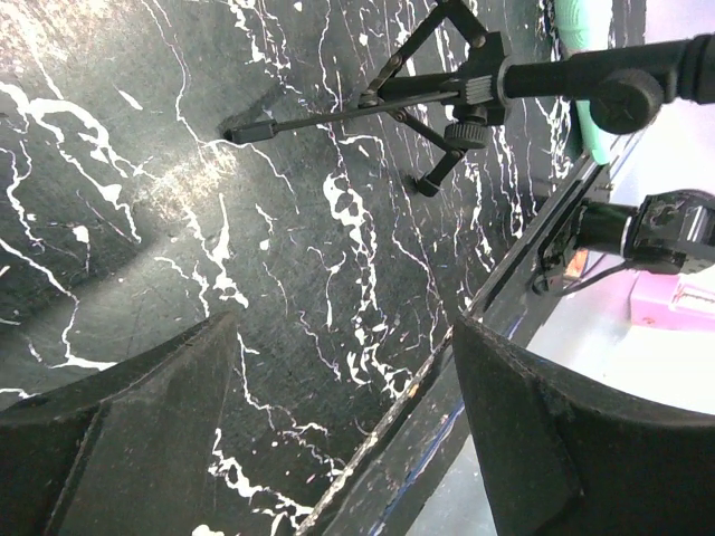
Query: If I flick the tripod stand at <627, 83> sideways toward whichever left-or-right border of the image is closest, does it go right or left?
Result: Right.
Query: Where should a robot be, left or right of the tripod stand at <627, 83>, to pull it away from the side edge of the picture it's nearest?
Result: Left.
